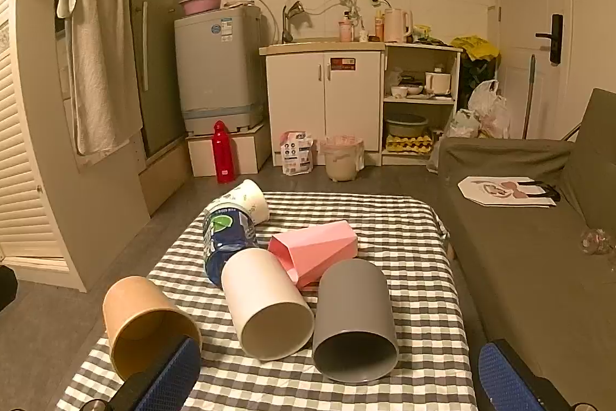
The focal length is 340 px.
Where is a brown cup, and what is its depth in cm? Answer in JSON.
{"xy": [131, 350], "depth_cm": 27.3}
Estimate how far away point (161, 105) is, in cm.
165.6
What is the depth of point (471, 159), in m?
1.14
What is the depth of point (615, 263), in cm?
70.0
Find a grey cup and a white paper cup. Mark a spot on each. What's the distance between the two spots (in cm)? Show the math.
Grey cup: pixel (355, 331), depth: about 24.2 cm
White paper cup: pixel (274, 321), depth: about 27.7 cm
Gap in the image plane: about 6.8 cm
Depth gap = 27.7 - 24.2 = 3.5 cm
Total distance = sqrt(gap in the image plane^2 + depth gap^2) = sqrt(6.8^2 + 3.5^2) = 7.6 cm
